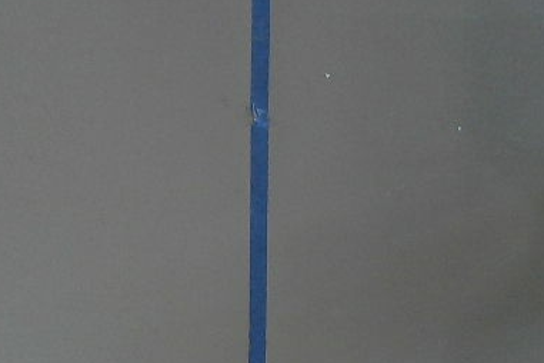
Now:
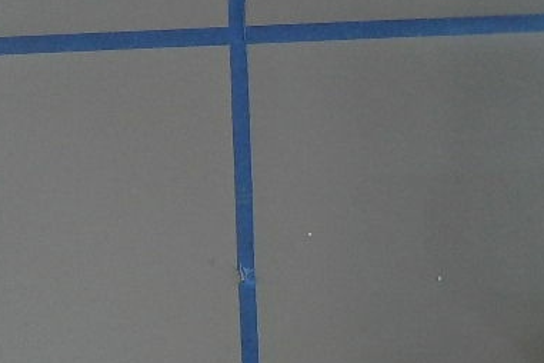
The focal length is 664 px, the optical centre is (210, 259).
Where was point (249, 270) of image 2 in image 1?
[262, 111]
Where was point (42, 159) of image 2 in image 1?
out of view
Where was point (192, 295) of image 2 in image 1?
[202, 134]
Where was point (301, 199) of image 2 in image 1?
[321, 38]
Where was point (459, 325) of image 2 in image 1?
[475, 178]
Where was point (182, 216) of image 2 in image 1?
[195, 50]
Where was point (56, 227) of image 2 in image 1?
[65, 56]
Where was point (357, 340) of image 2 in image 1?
[370, 190]
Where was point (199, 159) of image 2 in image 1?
out of view
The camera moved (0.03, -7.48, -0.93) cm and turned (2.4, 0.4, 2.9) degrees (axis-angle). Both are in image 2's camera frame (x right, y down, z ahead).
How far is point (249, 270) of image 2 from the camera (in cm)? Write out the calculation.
Same point in image 1: (262, 111)
Lens distortion: small
With the camera's turn undone = (262, 111) rotated by (-2.4, -0.4, -2.9) degrees = (250, 138)
Shift in y = 138 − 270 = -132 px
Pixels from centre = 138 − 259 = -121 px
Depth = (focal length × move down − pixels from centre × move ahead) ÷ shift = (664 × (-7.48) − (-121) × (-0.93)) ÷ (-132) = (-4966.72 − 112.53) ÷ (-132) = -5079.25 ÷ (-132) = 38.5 cm
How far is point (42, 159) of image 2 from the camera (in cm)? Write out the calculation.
Same point in image 1: out of view, so can't triangulate
Depth ≈ 38.0 cm
